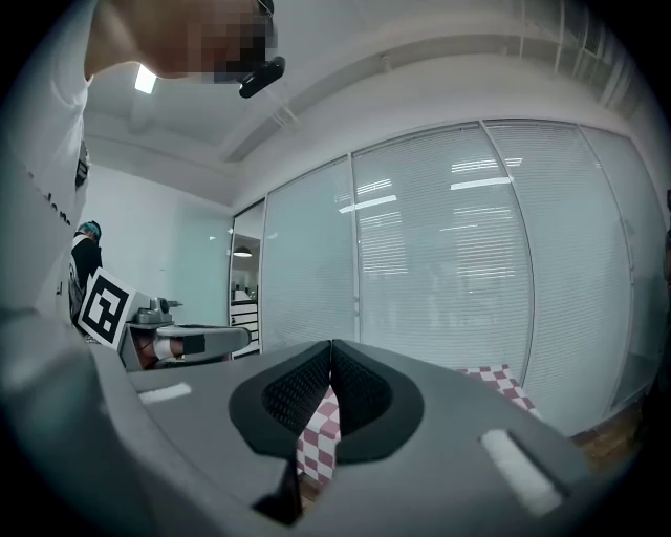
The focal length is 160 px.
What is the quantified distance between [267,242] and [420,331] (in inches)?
73.11

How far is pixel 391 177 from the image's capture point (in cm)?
117.0

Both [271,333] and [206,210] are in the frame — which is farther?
[206,210]

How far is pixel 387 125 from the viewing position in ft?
4.034

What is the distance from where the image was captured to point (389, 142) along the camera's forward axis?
1205 millimetres

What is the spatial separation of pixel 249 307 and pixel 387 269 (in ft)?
8.949

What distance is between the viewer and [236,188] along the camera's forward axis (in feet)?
8.833

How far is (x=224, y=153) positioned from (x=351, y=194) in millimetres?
3001

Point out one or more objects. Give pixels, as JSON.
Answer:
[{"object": "checked cloth", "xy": [502, 383]}]

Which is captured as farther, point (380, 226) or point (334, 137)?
point (334, 137)

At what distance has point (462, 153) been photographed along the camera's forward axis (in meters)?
0.884

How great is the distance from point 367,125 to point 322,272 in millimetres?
1616

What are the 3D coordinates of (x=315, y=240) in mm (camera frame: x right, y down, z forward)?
(-186, -239, 1492)

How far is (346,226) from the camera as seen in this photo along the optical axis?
4.355 ft

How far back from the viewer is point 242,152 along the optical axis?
2528mm

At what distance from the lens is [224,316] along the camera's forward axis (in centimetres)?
240.6

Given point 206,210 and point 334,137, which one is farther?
point 206,210

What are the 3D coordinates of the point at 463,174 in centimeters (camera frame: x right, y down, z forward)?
(95.3, -67.2, 88.4)
